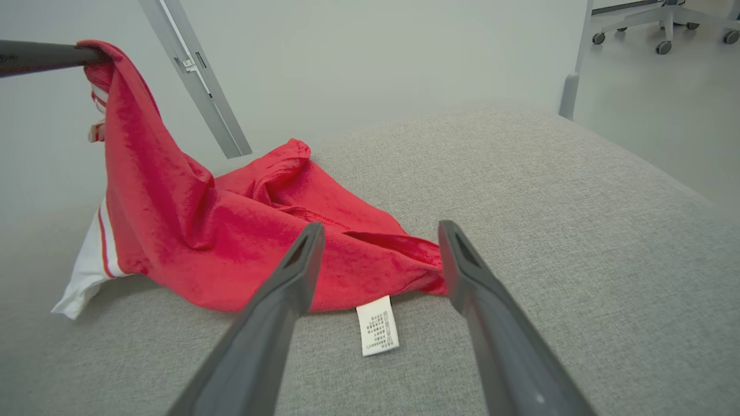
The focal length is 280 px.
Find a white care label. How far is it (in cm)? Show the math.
Location: (378, 335)
Endpoints: (370, 302), (382, 352)
Apparent size = √((382 − 370)² + (352 − 302)²) = 51 px
True size ≈ 3.2 cm
Distance from the camera = focal length × true size ÷ apparent size = 280 × 3.2 ÷ 51 = 17.6 cm
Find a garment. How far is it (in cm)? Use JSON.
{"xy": [199, 230], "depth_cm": 23.9}
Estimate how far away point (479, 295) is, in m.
0.08
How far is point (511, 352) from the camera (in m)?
0.06
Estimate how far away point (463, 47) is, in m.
0.74
